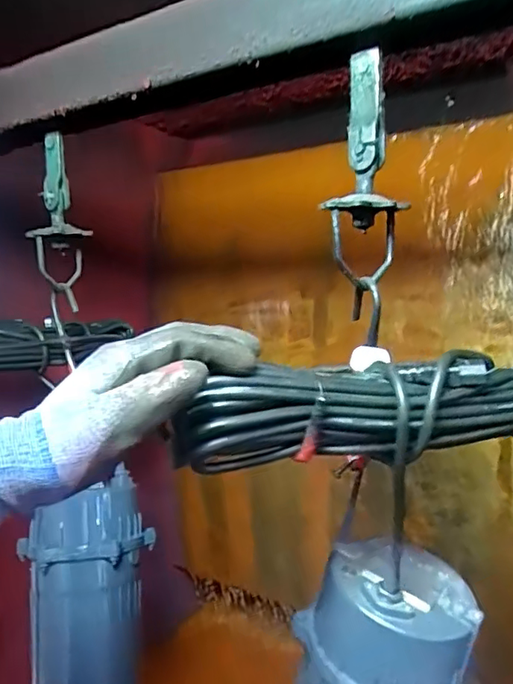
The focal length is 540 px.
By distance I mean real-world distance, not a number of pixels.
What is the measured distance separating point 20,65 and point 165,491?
118.5cm

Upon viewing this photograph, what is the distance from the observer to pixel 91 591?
65.2cm

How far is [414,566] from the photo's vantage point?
51.6 centimetres

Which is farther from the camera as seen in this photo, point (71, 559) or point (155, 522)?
point (155, 522)

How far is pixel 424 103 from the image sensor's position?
4.387 feet

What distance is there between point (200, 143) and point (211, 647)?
1583mm

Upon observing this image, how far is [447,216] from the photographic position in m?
1.145

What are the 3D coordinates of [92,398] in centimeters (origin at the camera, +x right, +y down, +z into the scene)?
(-9.3, 3.2, 30.6)

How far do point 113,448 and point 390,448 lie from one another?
0.197m

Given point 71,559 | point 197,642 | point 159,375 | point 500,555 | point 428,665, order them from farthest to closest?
1. point 197,642
2. point 500,555
3. point 71,559
4. point 428,665
5. point 159,375

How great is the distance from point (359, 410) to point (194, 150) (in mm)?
1379

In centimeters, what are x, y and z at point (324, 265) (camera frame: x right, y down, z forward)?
(15.4, -17.3, 122.2)

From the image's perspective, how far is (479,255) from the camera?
1.121 meters

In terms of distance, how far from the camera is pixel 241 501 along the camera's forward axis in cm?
150.5

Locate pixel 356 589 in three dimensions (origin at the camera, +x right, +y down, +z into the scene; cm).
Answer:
(8.8, 21.7, 47.4)

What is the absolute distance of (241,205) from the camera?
136.6 centimetres

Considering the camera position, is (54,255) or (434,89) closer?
(54,255)

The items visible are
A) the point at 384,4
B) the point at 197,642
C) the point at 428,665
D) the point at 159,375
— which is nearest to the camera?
the point at 159,375

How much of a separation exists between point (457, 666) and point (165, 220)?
46.09 inches

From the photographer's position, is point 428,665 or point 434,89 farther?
point 434,89

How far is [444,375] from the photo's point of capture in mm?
390

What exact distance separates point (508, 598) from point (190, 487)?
0.828 m

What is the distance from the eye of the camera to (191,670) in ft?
5.726
